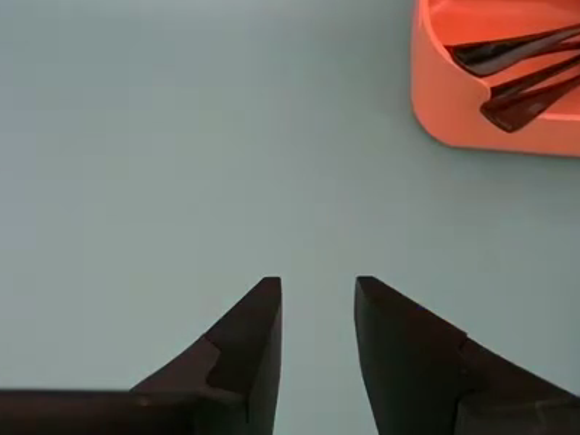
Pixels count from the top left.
* **distance camera to the spot at pixel (132, 110) (cm):** 29.2
* **depth of the spot at pixel (23, 90) (cm):** 29.9
* **nearer item, the spot at pixel (92, 386) vs the spot at pixel (36, 70):** spot at pixel (92, 386)
* **farther one between the spot at pixel (83, 177) and the spot at pixel (28, 21):** spot at pixel (28, 21)
